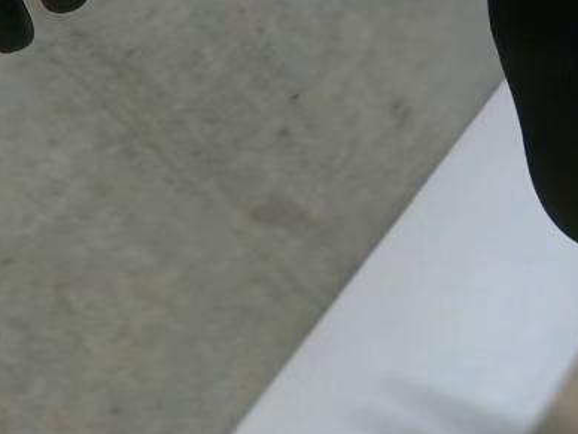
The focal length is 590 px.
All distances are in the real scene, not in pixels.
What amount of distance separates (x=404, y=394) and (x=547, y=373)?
105 mm

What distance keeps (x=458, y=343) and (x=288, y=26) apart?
0.379 meters

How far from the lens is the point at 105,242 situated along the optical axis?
0.536 metres

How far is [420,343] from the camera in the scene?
420 millimetres

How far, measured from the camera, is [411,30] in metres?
0.665

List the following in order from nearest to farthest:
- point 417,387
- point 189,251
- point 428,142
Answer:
point 417,387, point 189,251, point 428,142

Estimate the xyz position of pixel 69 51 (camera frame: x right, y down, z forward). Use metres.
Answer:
(-0.210, -0.158, 0.535)

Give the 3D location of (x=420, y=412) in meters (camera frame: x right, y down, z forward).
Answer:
(0.078, 0.116, 0.364)

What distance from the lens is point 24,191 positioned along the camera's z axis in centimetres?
51.4

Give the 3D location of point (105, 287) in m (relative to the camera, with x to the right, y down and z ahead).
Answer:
(-0.170, 0.065, 0.533)

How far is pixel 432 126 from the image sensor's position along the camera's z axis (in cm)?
66.4

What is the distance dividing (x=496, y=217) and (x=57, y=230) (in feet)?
1.233

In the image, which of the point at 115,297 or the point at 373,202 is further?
the point at 373,202

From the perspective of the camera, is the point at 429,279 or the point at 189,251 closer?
the point at 429,279

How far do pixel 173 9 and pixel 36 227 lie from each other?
25.3 cm

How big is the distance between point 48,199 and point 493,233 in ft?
1.248

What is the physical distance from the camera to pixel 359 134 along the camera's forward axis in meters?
0.633

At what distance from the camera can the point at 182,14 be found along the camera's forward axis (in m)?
0.575

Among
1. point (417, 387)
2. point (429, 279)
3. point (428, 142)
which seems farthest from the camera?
point (428, 142)

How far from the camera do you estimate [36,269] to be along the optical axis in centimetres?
51.3

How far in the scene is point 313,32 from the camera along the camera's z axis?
623 millimetres

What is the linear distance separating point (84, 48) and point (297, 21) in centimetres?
22.5
